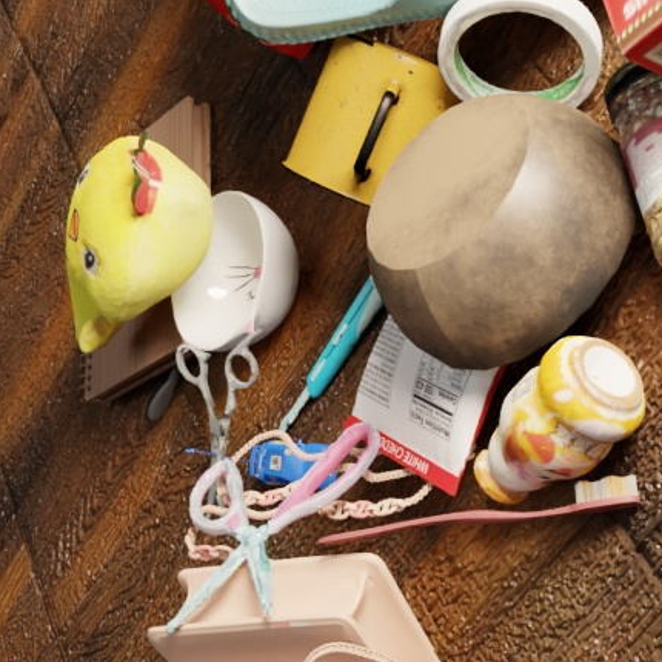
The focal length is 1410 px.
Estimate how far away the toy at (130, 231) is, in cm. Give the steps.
Edges: (106, 144), (106, 343)
Actual span ~ 14.2 cm
Span in pixels = 343 - 144 = 199 px
Distance from the camera = focal length * actual span / span in pixels = 1410 * 14.2 / 199 = 100.6 cm
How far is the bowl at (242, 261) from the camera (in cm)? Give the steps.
Edges: (230, 190), (230, 350)
Actual span ~ 11.4 cm
Span in pixels = 350 - 190 = 160 px
Distance from the camera = focal length * actual span / span in pixels = 1410 * 11.4 / 160 = 100.5 cm
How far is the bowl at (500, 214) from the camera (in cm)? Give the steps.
Edges: (500, 93), (500, 365)
Actual span ~ 15.1 cm
Span in pixels = 365 - 93 = 272 px
Distance from the camera = focal length * actual span / span in pixels = 1410 * 15.1 / 272 = 78.3 cm
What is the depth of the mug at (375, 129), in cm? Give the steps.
Edges: (403, 50), (343, 195)
Actual span ~ 9.7 cm
Span in pixels = sqrt((403 - 343)**2 + (195 - 50)**2) = 157 px
Distance from the camera = focal length * actual span / span in pixels = 1410 * 9.7 / 157 = 87.1 cm
